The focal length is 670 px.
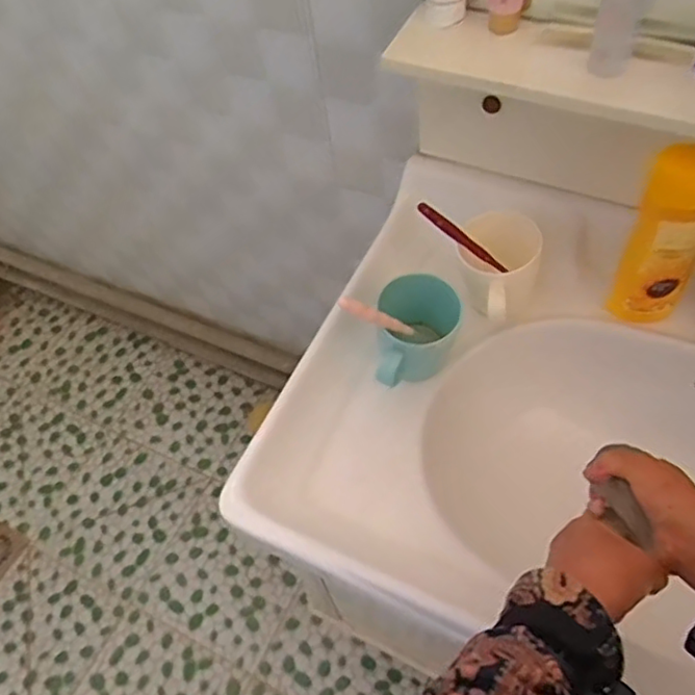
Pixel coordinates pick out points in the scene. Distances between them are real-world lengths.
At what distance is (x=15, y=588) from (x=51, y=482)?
23.3 cm

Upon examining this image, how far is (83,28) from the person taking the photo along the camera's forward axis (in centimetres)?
92.7

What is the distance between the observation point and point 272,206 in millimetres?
1019

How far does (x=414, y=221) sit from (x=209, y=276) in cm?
70.5

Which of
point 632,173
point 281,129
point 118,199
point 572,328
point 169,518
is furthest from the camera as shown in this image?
point 169,518

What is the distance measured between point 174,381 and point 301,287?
0.633 m

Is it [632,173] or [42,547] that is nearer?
[632,173]

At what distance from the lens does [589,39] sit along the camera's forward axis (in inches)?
22.16

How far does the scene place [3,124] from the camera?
1.267m

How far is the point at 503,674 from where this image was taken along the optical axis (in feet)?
1.140

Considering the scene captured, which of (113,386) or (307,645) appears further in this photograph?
(113,386)

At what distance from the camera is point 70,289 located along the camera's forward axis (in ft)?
5.580

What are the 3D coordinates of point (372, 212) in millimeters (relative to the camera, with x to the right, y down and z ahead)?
(36, -190, 933)

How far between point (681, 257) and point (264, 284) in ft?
2.574

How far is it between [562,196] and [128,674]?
1200 millimetres

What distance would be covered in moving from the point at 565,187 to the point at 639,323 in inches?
6.45

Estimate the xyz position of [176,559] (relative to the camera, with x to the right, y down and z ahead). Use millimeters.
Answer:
(-363, 448, 1438)

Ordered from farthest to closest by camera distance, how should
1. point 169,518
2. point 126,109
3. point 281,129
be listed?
point 169,518 > point 126,109 > point 281,129

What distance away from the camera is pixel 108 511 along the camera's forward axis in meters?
1.523

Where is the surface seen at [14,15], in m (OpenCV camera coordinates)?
(-0.500, -0.499, 0.987)

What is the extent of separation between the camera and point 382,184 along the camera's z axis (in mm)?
887

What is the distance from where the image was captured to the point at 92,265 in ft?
5.205

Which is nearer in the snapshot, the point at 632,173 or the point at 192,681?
the point at 632,173
